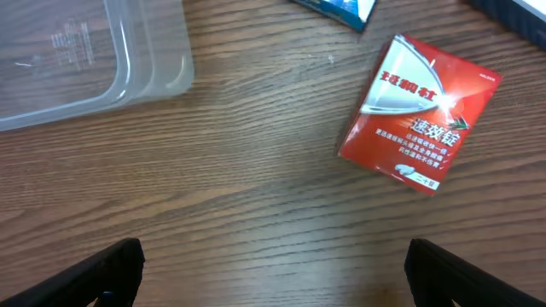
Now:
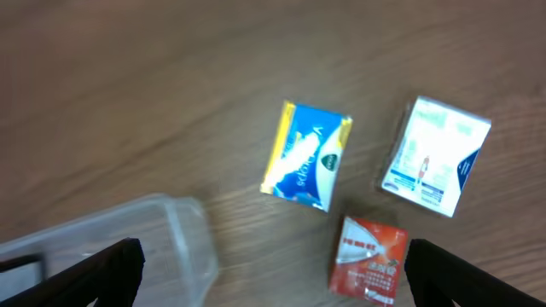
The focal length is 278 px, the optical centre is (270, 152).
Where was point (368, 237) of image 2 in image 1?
[428, 76]
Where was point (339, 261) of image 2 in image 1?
[366, 109]
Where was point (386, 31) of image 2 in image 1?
out of view
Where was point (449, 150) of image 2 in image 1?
out of view
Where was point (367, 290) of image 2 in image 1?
[400, 163]
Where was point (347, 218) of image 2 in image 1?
[399, 38]
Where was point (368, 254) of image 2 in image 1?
[420, 106]
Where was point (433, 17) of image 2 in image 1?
out of view
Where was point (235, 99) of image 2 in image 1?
out of view
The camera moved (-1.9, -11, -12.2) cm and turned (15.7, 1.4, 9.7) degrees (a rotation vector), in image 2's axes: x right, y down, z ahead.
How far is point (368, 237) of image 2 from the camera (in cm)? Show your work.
Match in image 1: (428, 76)
Lens distortion: small
Corrected for the turn = (428, 76) rotated by (-15.7, -1.4, -9.7) degrees = (404, 131)
Parallax in y = 131 − 237 = -106 px
Pixels from centre = 131 − 152 = -21 px
Depth = (focal length × move down − pixels from centre × move ahead) / parallax = (278 × (-11) − (-21) × (-12.2)) / (-106) = (-3058 − 256.2) / (-106) = -3314.2 / (-106) = 31.3 cm
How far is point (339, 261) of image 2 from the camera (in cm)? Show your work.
Match in image 1: (366, 109)
Lens distortion: small
Corrected for the turn = (366, 109) rotated by (-15.7, -1.4, -9.7) degrees = (355, 171)
Parallax in y = 171 − 261 = -90 px
Pixels from centre = 171 − 152 = 19 px
Depth = (focal length × move down − pixels from centre × move ahead) / parallax = (278 × (-11) − 19 × (-12.2)) / (-90) = (-3058 − (-231.8)) / (-90) = -2826.2 / (-90) = 31.4 cm
